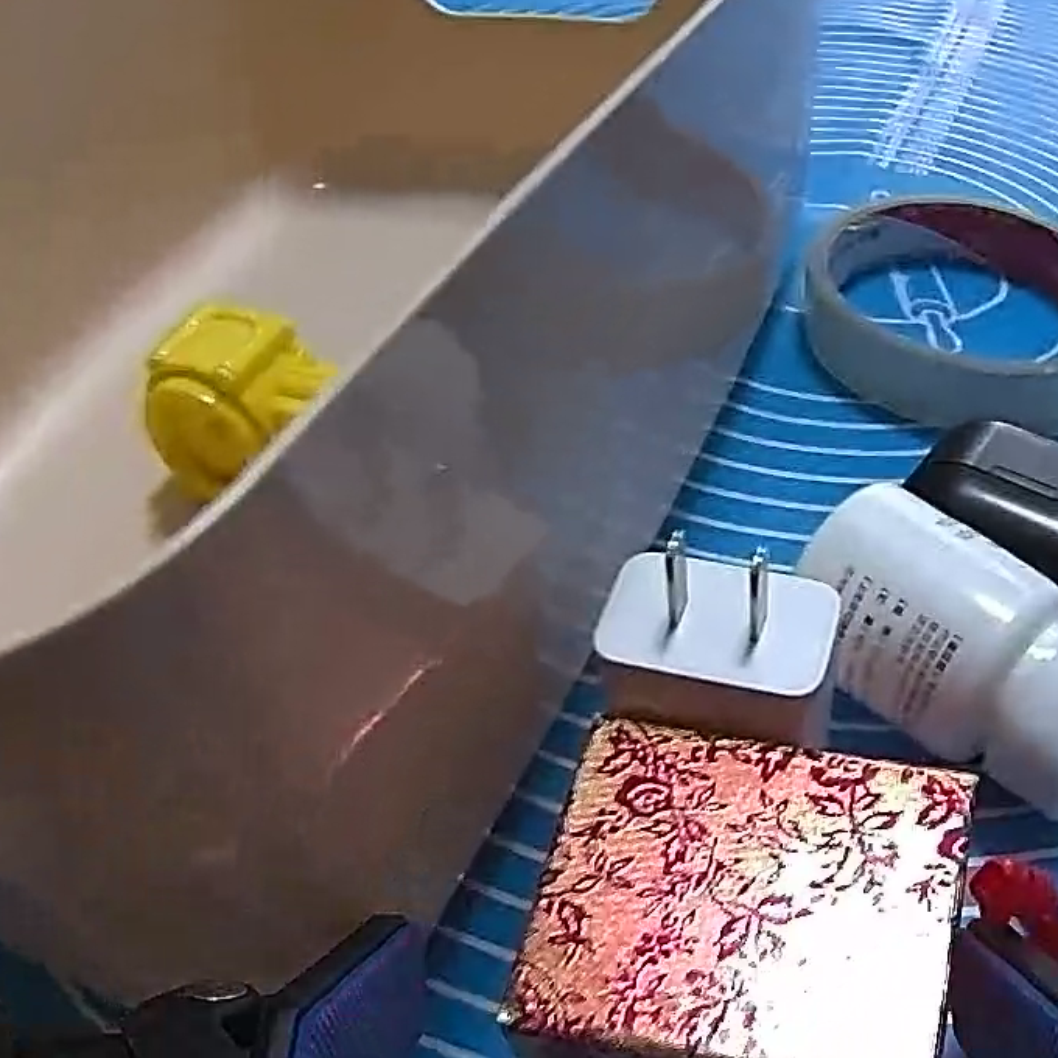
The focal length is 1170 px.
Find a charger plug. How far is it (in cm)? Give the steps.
Position in the image: (721, 640)
Opposite edges: (597, 619), (828, 668)
Apparent size = sqrt((828 - 597)^2 + (668 - 619)^2) = 236 px
Real size: about 3.5 cm
Depth = focal length * real size / apparent size = 1170 * 3.5 / 236 = 17.4 cm
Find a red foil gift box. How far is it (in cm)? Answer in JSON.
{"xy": [752, 920], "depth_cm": 15.3}
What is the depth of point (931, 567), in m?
0.191
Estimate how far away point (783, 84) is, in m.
0.217
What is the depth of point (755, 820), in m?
0.162
